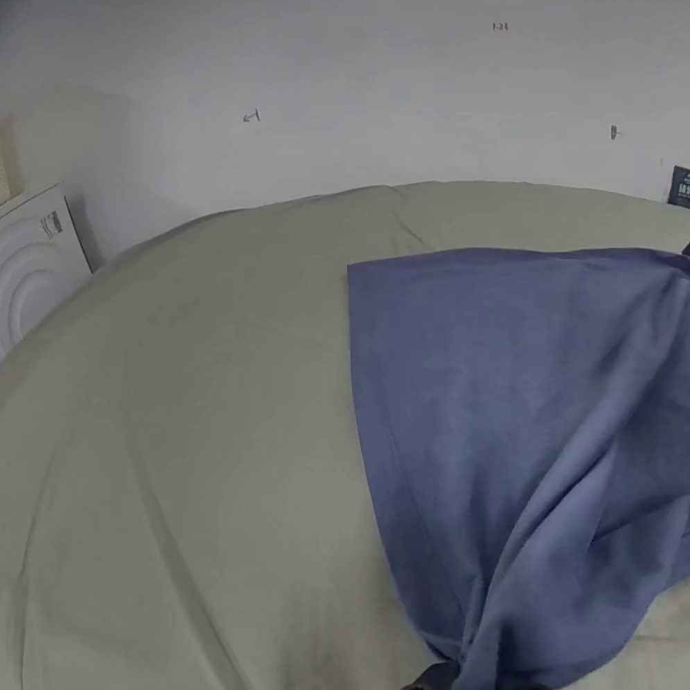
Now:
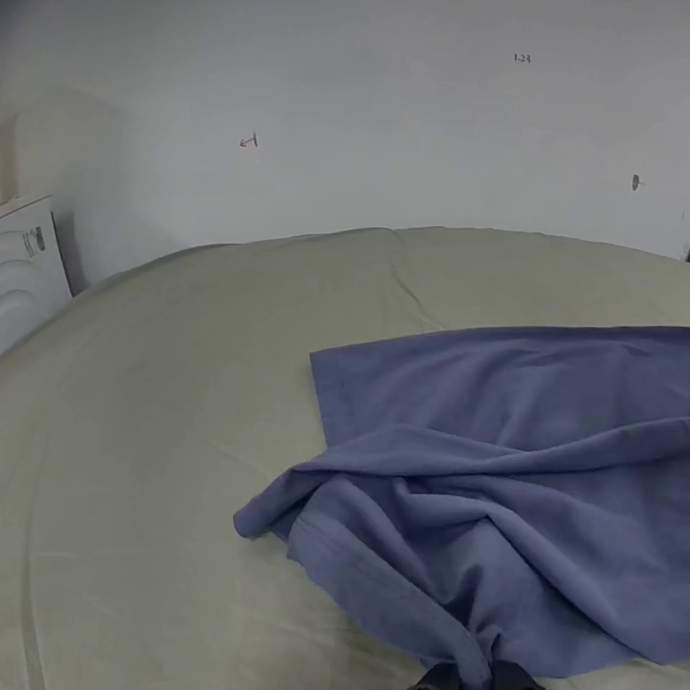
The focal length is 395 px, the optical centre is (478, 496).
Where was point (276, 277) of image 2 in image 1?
[298, 230]
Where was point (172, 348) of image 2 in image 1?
[224, 285]
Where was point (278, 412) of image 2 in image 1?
[327, 312]
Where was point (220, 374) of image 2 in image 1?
[274, 295]
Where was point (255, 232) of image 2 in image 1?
[263, 197]
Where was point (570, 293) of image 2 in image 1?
[544, 229]
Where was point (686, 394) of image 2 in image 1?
[624, 289]
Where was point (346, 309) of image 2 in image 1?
[364, 248]
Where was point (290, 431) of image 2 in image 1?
[338, 321]
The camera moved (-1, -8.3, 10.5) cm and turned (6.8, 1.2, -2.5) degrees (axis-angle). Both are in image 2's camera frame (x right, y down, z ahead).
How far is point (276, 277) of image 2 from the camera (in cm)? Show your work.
In image 1: (298, 230)
Lens distortion: too large to triangulate
Depth by eye ≈ 44.6 cm
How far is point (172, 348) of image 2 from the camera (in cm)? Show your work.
In image 1: (224, 285)
Lens distortion: too large to triangulate
Depth by eye ≈ 30.2 cm
